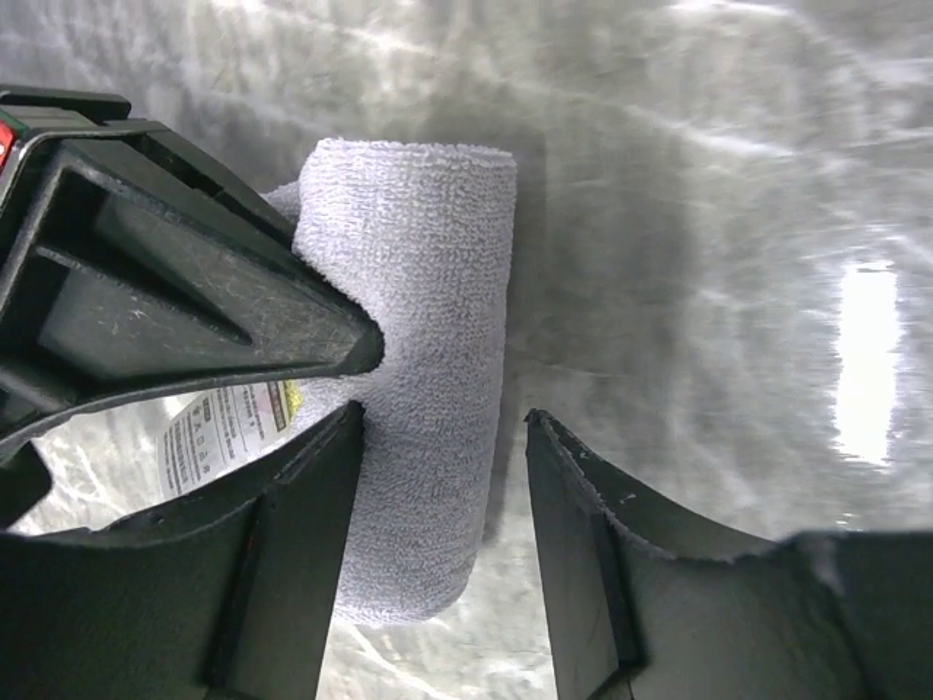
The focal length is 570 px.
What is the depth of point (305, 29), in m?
0.174
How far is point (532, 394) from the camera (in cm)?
16.9
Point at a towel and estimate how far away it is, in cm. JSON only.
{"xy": [406, 225], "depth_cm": 13.1}
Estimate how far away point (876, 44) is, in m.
0.122
